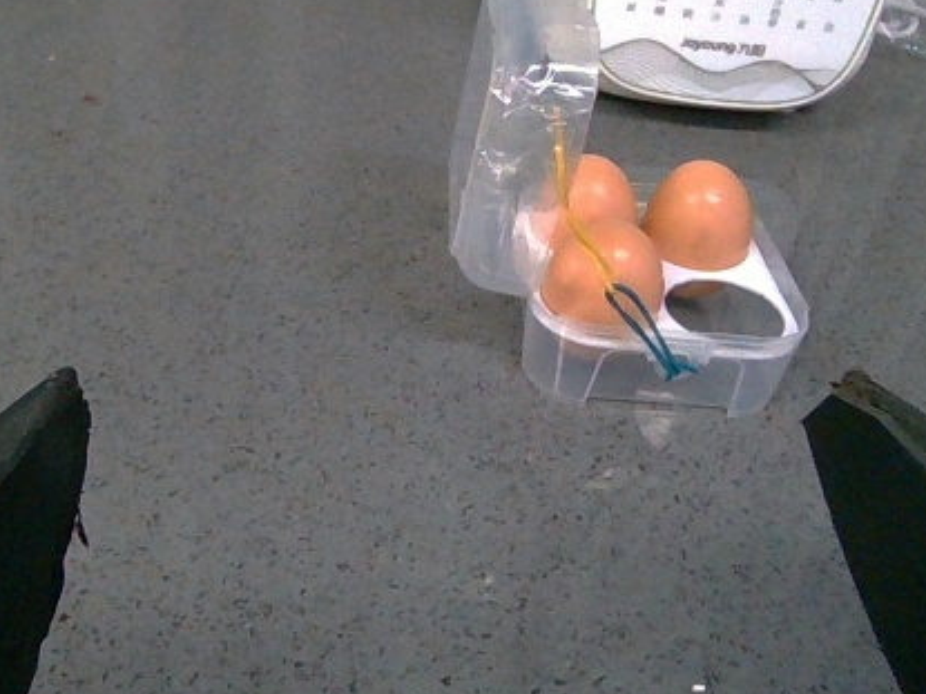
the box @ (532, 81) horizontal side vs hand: Right.
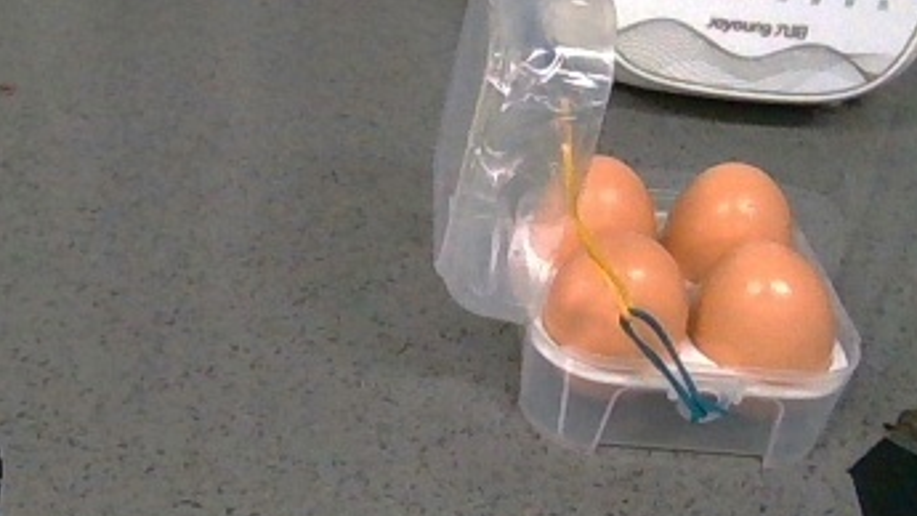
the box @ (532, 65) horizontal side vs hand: Right.
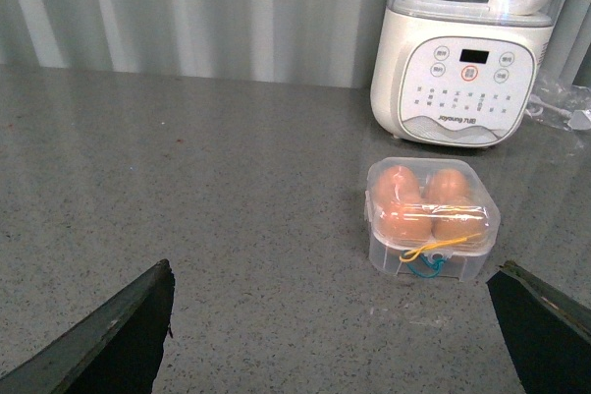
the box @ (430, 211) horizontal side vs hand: Right.
